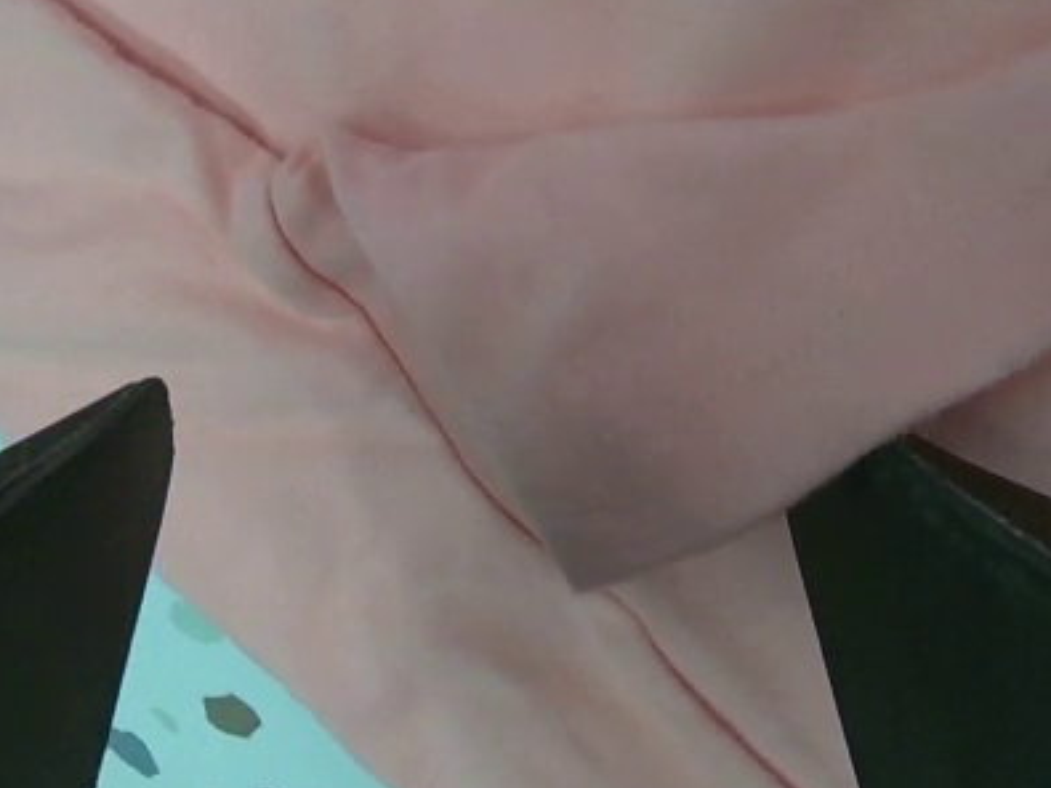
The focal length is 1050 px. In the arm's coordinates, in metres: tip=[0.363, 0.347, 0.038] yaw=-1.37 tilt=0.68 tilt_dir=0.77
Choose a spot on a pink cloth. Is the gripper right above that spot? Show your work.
Pink cloth: pixel (706, 57)
Where the gripper would land: (505, 374)
Error right in the picture ~ 0.026 m
Error up in the picture ~ 0.048 m
Picture right, in the arm's axes = (cos(yaw), sin(yaw)) = (cos(-1.37), sin(-1.37)) = (0.199, -0.980)
Picture up, in the arm's axes = (-sin(yaw), cos(yaw)) = (0.980, 0.199)
Move = error right * picture right + error up * picture up = 0.026 * (0.199, -0.980) + 0.048 * (0.980, 0.199) = (0.052, -0.016) m
New position = tip + move = (0.363, 0.347) + (0.052, -0.016) = (0.415, 0.331) m
Distance to move = sqrt(0.052**2 + (-0.016)**2) = 0.054 m
Lined up (within 0.02 m)? 0.054 >= 0.02, so no
